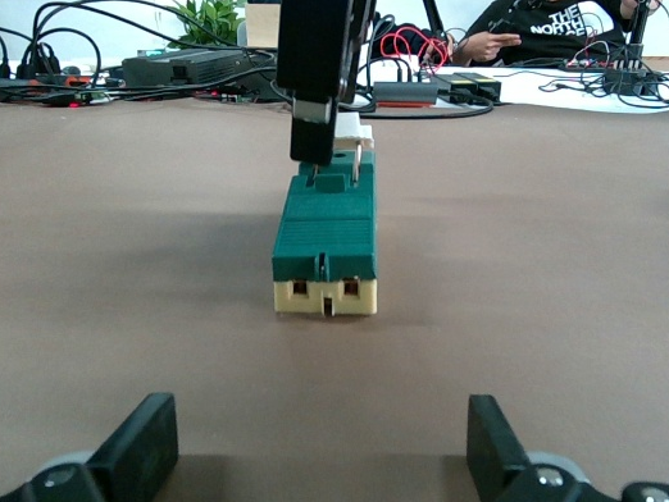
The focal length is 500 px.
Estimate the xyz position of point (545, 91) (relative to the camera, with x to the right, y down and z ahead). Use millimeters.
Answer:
(372, -282, 848)

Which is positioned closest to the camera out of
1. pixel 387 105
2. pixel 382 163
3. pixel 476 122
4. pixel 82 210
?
pixel 82 210

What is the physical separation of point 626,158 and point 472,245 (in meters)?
0.269

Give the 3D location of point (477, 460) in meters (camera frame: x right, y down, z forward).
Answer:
(0.040, 0.059, 0.137)

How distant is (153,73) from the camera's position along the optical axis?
2.517 ft

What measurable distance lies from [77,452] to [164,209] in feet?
0.683

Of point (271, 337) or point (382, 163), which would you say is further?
point (382, 163)

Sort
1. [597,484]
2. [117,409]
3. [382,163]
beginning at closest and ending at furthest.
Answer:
[597,484]
[117,409]
[382,163]

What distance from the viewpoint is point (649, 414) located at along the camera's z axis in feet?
0.523

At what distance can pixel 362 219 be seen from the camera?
0.225m

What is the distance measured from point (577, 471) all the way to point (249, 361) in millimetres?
117

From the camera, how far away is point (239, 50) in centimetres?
84.5

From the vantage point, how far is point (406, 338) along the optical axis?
0.661ft

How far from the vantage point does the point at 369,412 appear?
0.165 metres

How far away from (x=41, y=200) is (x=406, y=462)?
0.323 metres

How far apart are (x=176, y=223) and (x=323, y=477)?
21.5 centimetres

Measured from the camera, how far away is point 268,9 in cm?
107.3

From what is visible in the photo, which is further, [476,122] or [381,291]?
[476,122]

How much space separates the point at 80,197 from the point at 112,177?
49mm

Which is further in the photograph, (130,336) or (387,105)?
(387,105)

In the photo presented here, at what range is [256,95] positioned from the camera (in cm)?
72.1

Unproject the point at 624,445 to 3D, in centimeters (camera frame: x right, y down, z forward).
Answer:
(9.0, 6.0, 14.8)

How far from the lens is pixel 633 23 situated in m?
1.163
